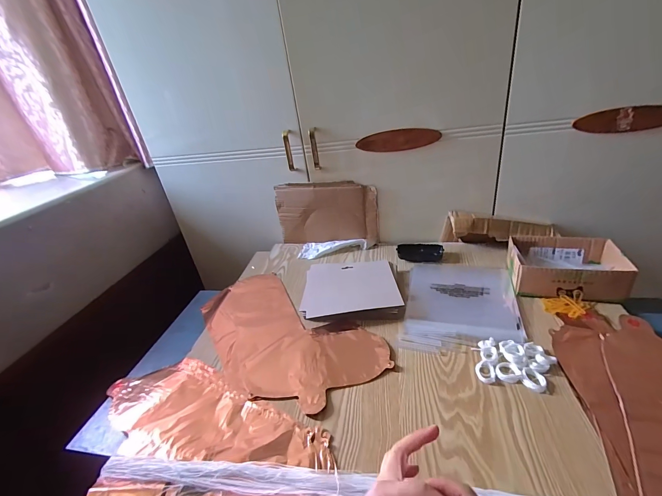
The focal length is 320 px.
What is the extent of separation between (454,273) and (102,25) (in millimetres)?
1100

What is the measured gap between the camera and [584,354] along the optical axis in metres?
0.505

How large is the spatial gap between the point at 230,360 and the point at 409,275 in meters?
0.426

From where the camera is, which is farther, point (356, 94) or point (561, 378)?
point (356, 94)

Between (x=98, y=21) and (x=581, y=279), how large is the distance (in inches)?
49.87

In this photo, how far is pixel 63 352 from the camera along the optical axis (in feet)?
2.413

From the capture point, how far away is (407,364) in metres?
0.540

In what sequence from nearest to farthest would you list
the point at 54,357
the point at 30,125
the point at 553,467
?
the point at 553,467
the point at 54,357
the point at 30,125

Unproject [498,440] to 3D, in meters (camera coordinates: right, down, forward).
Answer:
(0.221, 0.254, 0.422)

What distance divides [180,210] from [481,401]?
1017 millimetres

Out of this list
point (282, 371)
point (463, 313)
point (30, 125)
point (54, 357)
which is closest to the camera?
point (282, 371)

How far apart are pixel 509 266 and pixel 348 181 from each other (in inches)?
16.88

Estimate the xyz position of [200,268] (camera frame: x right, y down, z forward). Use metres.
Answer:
(-0.481, 0.077, 1.177)

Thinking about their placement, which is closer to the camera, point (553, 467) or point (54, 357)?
point (553, 467)

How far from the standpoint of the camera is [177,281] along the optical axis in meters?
1.181

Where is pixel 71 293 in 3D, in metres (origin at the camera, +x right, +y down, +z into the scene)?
(-0.749, 0.132, 0.923)

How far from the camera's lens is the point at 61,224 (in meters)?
0.849

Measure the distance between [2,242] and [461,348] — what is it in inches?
36.83

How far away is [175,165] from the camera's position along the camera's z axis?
1.049 meters

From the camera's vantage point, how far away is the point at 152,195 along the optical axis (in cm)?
118.5

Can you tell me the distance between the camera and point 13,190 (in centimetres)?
125.3

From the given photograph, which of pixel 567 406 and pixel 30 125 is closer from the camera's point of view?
pixel 567 406

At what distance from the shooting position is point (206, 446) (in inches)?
18.19
